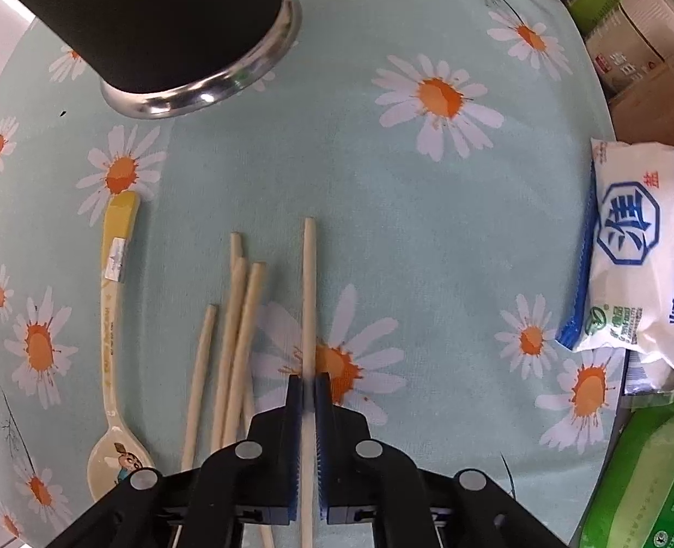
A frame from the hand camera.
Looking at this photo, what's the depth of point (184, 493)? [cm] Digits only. 6.1
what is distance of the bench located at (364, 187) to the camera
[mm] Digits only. 132
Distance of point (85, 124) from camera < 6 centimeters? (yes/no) no
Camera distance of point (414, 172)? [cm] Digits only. 13.3
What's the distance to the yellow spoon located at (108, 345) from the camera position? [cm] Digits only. 11.6
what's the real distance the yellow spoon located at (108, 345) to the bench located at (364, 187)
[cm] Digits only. 12.6
